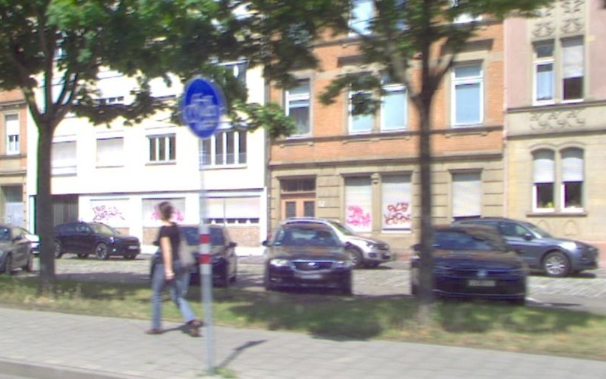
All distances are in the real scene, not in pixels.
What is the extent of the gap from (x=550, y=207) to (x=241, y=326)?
18.2 metres

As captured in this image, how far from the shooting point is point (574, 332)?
32.3ft

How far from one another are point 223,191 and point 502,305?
63.5 feet

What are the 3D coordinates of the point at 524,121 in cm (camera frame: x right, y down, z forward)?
(745, -217, 2575)

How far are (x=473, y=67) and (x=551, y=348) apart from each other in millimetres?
19728

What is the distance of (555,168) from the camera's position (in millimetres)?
25343

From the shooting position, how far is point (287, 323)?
9976 mm

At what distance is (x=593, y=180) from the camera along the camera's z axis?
24.5 metres

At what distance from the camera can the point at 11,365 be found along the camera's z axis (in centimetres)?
813

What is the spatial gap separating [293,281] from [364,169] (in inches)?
576

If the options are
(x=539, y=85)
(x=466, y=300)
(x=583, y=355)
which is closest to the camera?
(x=583, y=355)

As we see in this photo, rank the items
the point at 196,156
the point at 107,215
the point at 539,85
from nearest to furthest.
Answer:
1. the point at 539,85
2. the point at 196,156
3. the point at 107,215

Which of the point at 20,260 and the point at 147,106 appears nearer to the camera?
the point at 147,106

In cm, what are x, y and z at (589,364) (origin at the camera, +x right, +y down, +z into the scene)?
(294, 175, 778)

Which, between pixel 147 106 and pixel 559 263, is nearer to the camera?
pixel 147 106

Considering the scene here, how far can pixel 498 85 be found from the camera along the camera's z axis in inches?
1033

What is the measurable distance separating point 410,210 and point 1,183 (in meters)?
21.8

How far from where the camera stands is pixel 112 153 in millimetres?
33980

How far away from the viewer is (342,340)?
360 inches

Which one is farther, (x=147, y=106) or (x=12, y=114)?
(x=12, y=114)

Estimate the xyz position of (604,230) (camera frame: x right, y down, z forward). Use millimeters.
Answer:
(9567, 1272, 24274)

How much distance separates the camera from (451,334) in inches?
365

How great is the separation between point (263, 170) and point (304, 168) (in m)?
1.87
